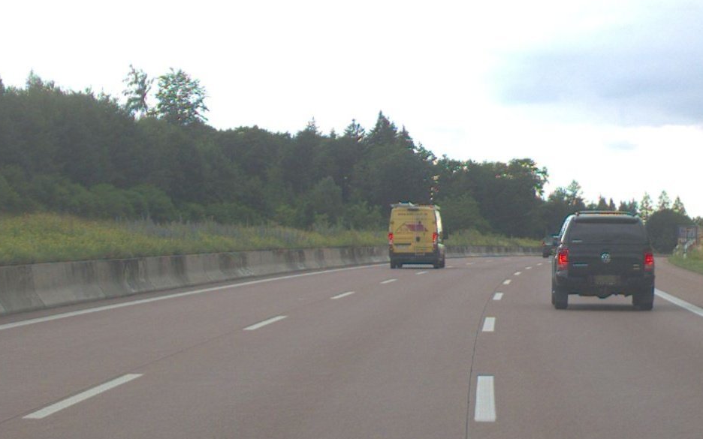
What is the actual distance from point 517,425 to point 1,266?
78.6 feet

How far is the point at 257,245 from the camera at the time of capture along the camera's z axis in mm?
79338

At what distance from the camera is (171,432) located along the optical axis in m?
18.5

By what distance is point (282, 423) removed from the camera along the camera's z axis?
1940 cm

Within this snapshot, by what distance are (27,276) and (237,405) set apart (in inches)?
925

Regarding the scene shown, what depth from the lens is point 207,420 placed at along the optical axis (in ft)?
63.7

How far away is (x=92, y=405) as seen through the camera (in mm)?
21154

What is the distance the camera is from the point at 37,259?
46053 millimetres

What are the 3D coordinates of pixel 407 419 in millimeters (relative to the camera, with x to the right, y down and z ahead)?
(427, 1518, 19650)

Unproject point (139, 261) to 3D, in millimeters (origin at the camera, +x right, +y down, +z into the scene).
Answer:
(-4644, 918, 56599)

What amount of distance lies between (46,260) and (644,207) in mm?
10920

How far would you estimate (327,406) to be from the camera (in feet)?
70.0

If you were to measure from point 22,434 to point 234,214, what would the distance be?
59975mm

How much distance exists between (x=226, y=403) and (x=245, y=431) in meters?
2.83

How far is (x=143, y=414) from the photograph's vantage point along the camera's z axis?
2011 centimetres

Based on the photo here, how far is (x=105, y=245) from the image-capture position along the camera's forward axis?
2101 inches

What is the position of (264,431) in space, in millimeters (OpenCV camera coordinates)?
(-635, 1529, 18687)
